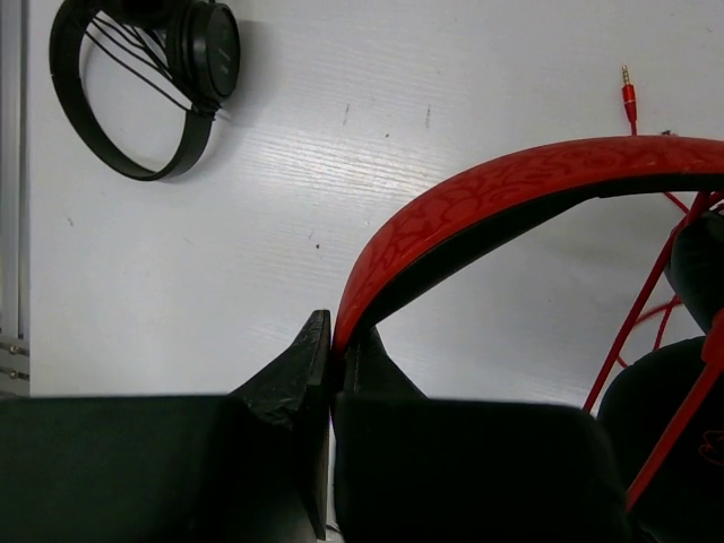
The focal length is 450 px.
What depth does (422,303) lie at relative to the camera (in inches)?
14.40

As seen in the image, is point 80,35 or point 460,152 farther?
point 80,35

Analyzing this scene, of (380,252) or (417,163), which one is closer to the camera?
(380,252)

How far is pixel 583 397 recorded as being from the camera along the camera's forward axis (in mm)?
352

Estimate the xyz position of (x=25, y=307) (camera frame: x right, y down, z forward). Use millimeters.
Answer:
(-355, 33, 463)

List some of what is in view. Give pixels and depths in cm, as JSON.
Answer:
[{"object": "headband", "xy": [509, 187], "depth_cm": 9.6}]

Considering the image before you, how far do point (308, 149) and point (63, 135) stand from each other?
240 mm

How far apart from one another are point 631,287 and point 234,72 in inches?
13.78

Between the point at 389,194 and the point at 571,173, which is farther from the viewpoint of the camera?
the point at 389,194

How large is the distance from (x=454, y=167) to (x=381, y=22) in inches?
4.84

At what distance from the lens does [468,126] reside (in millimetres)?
335

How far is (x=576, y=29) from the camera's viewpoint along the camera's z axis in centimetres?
30.8

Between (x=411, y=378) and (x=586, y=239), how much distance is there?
0.583 feet

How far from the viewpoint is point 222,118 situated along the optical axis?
37.4cm

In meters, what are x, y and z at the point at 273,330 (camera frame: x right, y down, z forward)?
(-0.080, 0.050, 0.400)

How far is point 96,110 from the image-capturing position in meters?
0.40

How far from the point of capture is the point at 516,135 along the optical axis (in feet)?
1.08

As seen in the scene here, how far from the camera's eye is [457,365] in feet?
1.21
